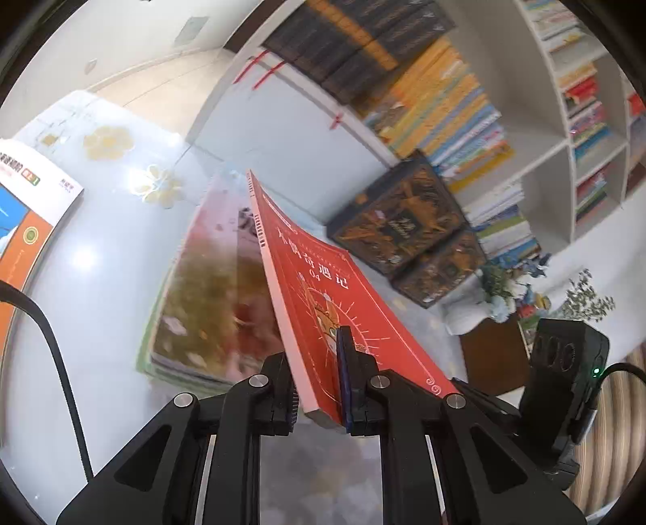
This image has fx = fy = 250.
Question: What's the straight distance from the point seen at (x=493, y=355) over to the white bookcase seen at (x=518, y=148)? I need it in centimetres.
Answer: roughly 65.9 cm

Question: At what distance from the camera does the surface at (x=363, y=400) appear? I need it in centimetres.
Answer: Approximately 7.3 cm.

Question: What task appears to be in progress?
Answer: Picking up or placing a book

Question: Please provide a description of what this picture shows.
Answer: A black two-fingered gripper is at a red book on a glossy pale table, with other books or magazines nearby and white shelves full of books in the background.

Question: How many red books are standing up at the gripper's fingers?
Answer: There is one red book at the gripper's fingers.

Question: between the point seen at (x=493, y=355) and the white bookcase seen at (x=518, y=148) which is further from camera
Answer: My answer is the point seen at (x=493, y=355).

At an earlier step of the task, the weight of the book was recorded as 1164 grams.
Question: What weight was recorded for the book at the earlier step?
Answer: The recorded weight of the book was 1164 grams.

